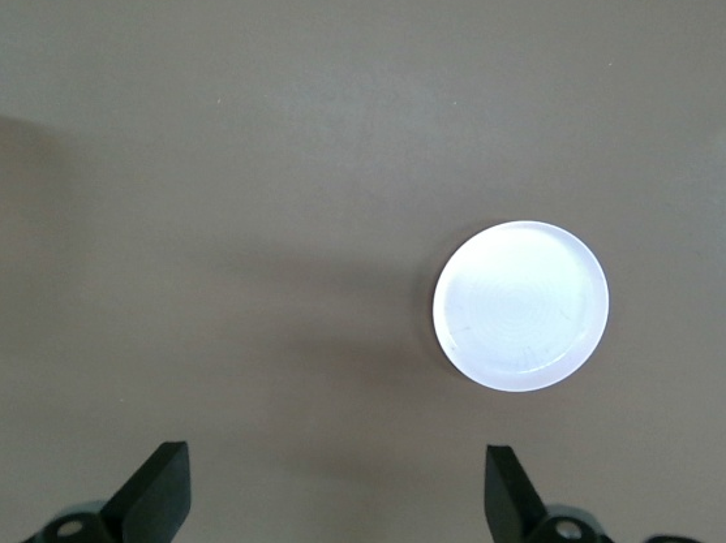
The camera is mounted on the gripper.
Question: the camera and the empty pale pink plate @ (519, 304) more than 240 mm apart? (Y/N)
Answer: Y

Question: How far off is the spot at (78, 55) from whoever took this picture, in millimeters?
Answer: 518 mm

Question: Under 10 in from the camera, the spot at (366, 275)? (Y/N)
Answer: N

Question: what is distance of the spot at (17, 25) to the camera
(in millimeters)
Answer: 515 mm

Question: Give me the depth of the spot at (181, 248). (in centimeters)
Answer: 54.7 cm

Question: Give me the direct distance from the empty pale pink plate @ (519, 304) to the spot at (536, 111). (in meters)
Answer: 0.202 m

